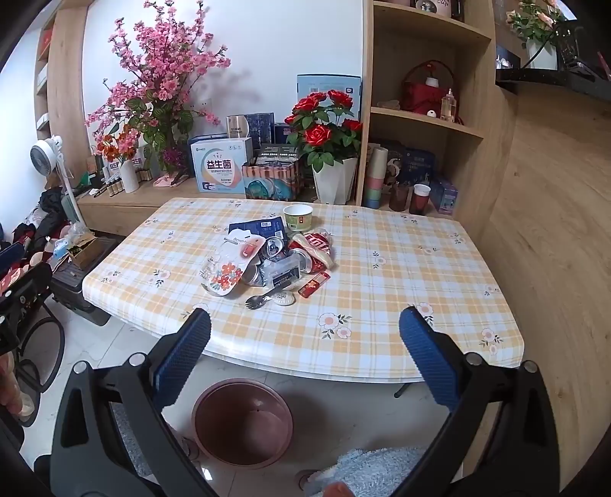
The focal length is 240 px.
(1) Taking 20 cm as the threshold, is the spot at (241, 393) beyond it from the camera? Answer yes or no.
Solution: Yes
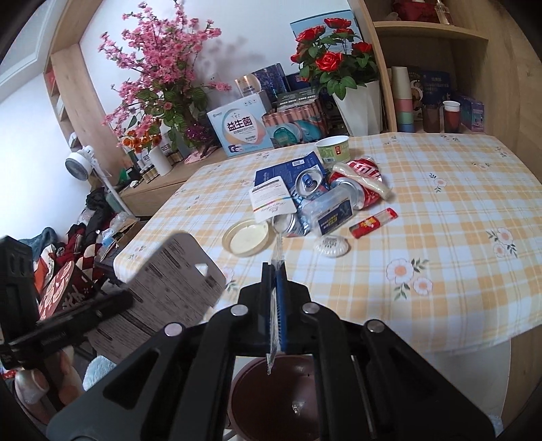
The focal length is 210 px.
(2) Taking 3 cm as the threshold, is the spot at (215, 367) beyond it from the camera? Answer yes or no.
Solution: Yes
